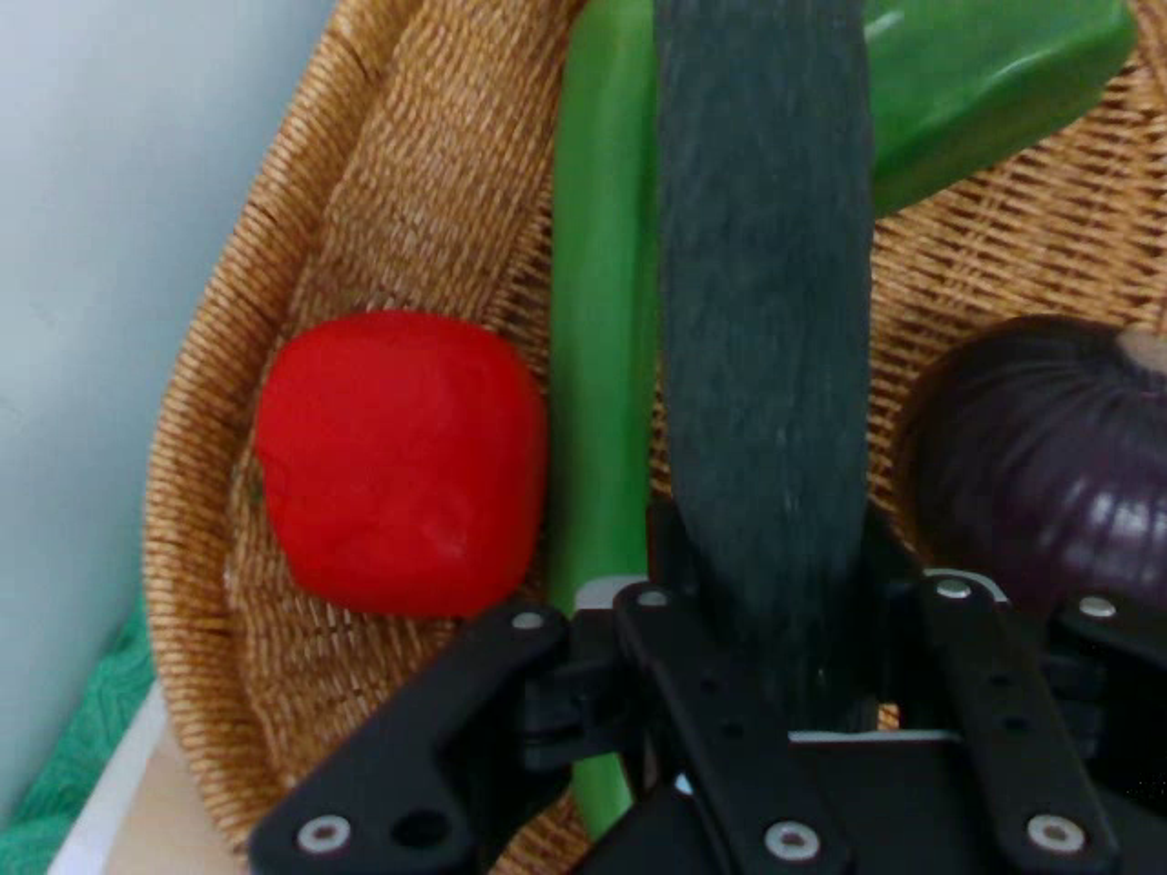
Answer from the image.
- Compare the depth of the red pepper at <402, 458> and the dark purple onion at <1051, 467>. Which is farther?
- Looks like the red pepper.
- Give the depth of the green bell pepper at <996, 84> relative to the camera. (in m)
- The green bell pepper at <996, 84> sits about 0.26m away.
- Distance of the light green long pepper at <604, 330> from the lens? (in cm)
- Maybe 29cm.
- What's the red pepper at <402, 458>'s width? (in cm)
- It's about 7cm across.
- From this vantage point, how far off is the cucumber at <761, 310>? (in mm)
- 157mm from the camera.
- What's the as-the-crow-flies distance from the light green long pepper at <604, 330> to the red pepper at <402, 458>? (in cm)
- roughly 7cm
